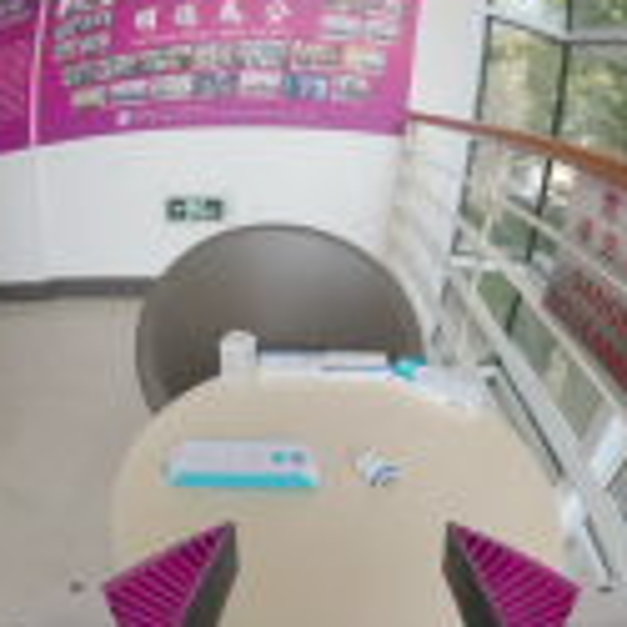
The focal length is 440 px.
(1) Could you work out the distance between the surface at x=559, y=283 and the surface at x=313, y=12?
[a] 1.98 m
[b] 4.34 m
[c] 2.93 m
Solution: [a] 1.98 m
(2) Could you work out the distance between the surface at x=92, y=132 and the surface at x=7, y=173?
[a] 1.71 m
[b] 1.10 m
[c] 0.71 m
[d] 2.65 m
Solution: [c] 0.71 m
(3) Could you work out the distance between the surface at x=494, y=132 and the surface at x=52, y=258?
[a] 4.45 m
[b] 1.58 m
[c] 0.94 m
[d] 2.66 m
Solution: [d] 2.66 m
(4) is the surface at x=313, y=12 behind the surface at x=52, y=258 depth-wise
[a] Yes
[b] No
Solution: [b] No
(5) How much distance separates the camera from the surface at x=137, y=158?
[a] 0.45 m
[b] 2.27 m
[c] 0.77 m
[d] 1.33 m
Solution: [b] 2.27 m
